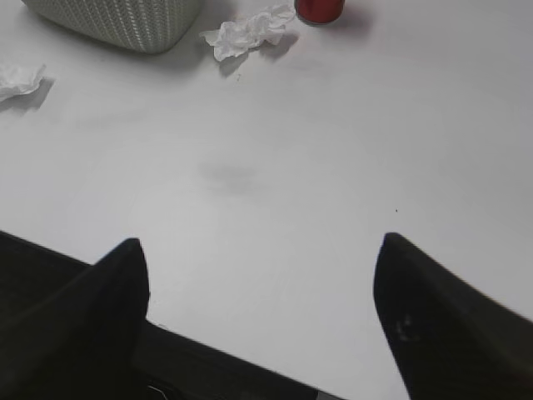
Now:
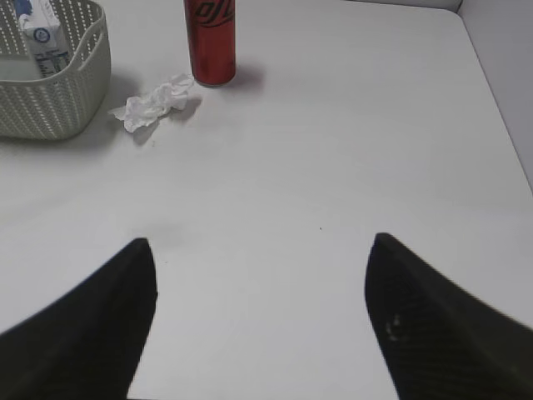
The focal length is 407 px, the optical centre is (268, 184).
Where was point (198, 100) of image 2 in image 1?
[295, 37]
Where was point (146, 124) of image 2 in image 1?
[236, 55]
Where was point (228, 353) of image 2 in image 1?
[275, 315]
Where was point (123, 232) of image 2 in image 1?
[194, 165]
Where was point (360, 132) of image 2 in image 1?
[469, 109]
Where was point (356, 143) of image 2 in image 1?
[461, 122]
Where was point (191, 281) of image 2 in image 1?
[251, 232]
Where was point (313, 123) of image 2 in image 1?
[417, 89]
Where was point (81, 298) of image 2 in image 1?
on the gripper
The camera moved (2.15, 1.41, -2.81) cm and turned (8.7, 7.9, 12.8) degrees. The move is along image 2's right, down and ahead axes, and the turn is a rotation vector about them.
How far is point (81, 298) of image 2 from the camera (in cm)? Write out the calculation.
Same point in image 1: it moves with the camera, so can't triangulate
Depth by eye ≈ 8.6 cm
